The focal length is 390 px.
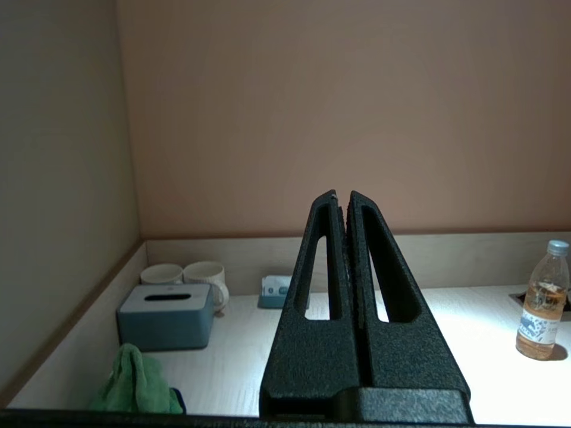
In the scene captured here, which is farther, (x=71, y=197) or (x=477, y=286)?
(x=477, y=286)

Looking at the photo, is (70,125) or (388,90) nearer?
(70,125)

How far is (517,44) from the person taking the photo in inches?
33.34

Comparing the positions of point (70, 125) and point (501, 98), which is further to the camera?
point (501, 98)

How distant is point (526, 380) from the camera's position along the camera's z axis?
25.88 inches

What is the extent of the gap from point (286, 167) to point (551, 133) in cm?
66.0

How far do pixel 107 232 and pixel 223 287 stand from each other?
26.1cm

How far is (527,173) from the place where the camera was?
3.108ft

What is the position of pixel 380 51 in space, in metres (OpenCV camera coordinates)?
(0.206, -0.352, 0.831)

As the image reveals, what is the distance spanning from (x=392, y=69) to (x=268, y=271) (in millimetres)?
548

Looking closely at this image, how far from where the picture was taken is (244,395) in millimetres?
641

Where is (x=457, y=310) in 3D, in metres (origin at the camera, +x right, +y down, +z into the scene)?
(0.406, 0.226, 0.885)

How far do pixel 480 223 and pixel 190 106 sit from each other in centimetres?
76.6

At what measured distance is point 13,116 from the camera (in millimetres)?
465

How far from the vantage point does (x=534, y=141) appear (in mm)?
922

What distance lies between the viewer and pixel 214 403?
2.043 ft

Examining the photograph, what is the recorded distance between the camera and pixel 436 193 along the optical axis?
0.945 m
